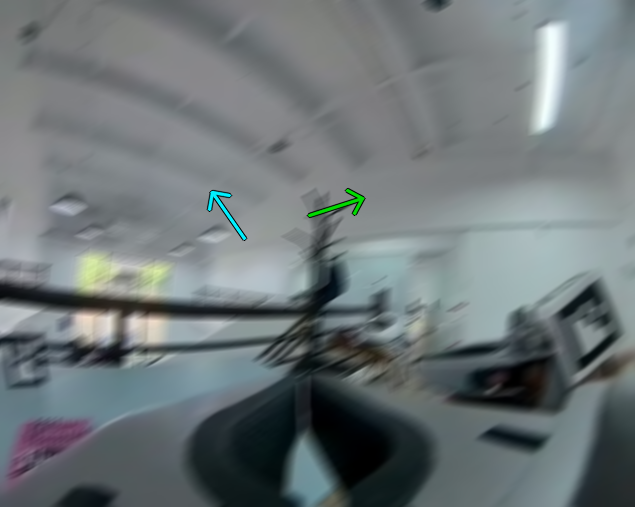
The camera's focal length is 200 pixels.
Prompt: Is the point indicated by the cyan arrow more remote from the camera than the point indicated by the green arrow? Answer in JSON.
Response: {"estimate": true}

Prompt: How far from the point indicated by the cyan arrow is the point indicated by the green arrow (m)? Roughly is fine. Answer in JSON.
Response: {"estimate_m": 3.6}

